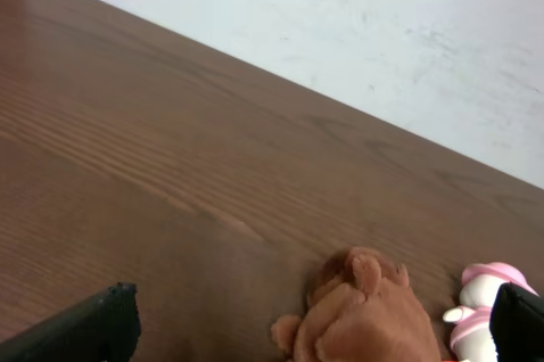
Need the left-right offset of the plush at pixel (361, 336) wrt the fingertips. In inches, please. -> 1 right
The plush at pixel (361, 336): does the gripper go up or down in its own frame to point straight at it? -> down
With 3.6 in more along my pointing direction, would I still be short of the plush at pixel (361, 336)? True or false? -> false
